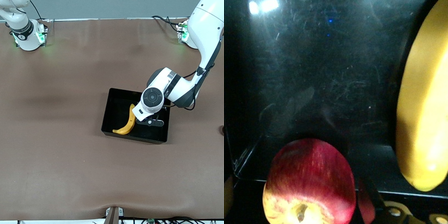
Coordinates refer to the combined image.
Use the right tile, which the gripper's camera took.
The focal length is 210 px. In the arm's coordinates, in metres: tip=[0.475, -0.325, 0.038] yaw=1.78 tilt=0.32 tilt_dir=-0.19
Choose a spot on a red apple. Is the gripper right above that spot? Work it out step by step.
Red apple: pixel (308, 190)
Going straight down, the gripper lands at: (295, 187)
Error right in the picture ≈ 0.013 m
Error up in the picture ≈ 0.020 m
Picture right, in the arm's axes = (cos(yaw), sin(yaw)) = (cos(1.78), sin(1.78)) = (-0.208, 0.978)
Picture up, in the arm's axes = (-sin(yaw), cos(yaw)) = (-0.978, -0.208)
Move = error right × picture right + error up × picture up = 0.013 × (-0.208, 0.978) + 0.020 × (-0.978, -0.208) = (-0.022, 0.009) m
Goal = tip + move = (0.475, -0.325) + (-0.022, 0.009) = (0.453, -0.316) m
Length of the move = √((-0.022)² + 0.009²) = 0.024 m
Lined up (within 0.02 m)? 0.024 ≥ 0.02, so no
